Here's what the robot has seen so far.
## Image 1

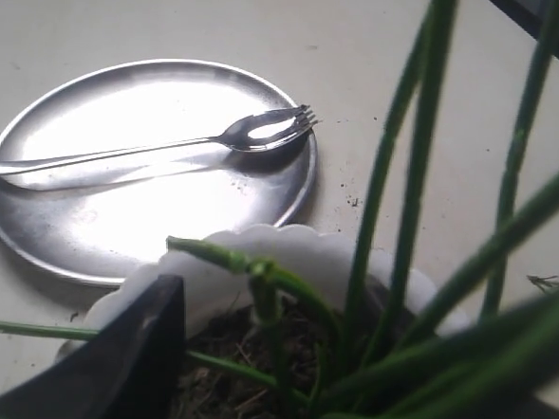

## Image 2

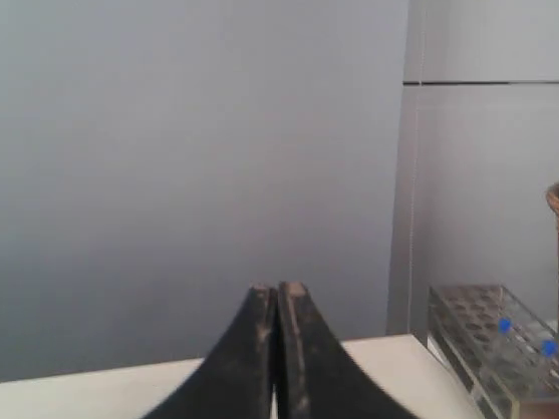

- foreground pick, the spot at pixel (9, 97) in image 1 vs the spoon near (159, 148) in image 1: the spoon near (159, 148) in image 1
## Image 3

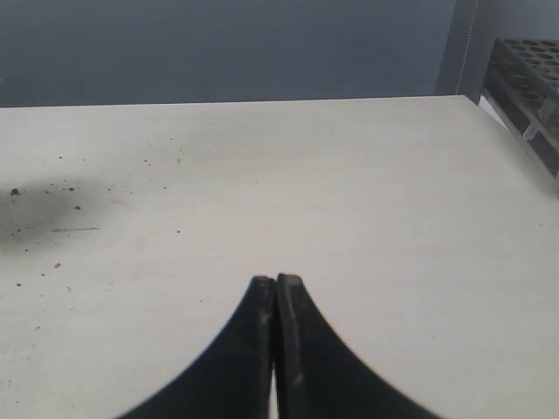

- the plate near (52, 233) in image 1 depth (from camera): 27.1 cm
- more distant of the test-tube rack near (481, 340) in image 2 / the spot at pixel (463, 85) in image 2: the spot at pixel (463, 85) in image 2
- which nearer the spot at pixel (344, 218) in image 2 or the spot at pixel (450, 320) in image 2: the spot at pixel (450, 320) in image 2
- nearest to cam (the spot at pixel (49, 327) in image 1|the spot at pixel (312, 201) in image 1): the spot at pixel (49, 327) in image 1
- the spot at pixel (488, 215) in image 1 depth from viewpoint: 30.1 cm
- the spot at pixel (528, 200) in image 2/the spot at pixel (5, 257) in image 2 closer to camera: the spot at pixel (5, 257) in image 2
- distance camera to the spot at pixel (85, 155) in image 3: 52.9 cm
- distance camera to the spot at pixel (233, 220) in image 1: 28.7 cm
